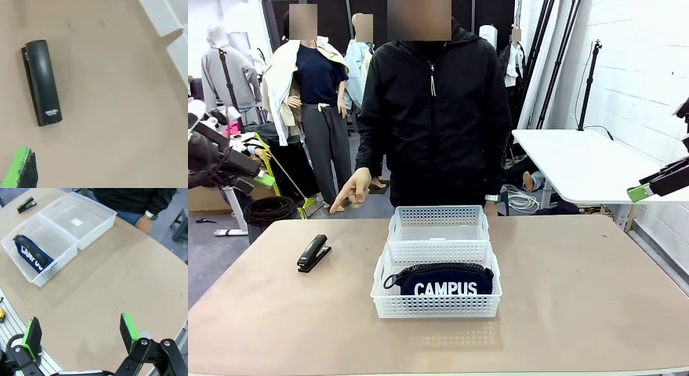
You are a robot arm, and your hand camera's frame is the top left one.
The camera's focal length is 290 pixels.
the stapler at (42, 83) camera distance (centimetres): 36
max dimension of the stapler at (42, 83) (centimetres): 11
